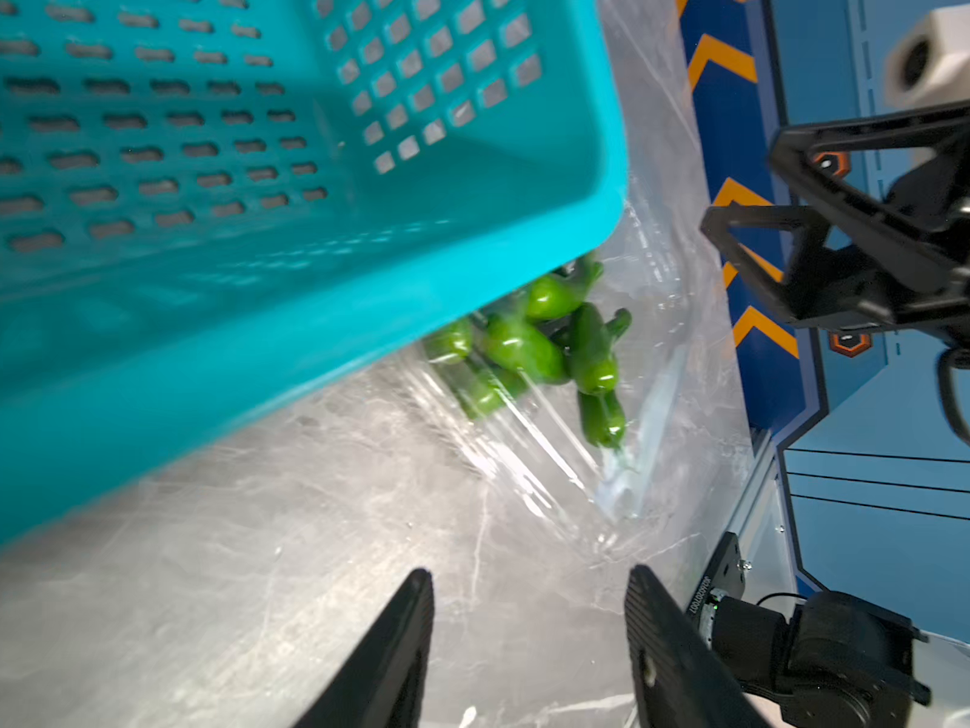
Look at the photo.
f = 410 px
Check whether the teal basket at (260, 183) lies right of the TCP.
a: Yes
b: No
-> b: No
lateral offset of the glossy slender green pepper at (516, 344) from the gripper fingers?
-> 0.8 cm left
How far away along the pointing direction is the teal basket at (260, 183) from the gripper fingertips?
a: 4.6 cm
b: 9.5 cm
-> b: 9.5 cm
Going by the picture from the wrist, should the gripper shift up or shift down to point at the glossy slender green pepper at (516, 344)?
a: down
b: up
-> b: up
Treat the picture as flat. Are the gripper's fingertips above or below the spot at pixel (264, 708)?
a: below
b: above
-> b: above
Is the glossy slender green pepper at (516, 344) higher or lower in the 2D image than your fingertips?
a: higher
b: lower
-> a: higher
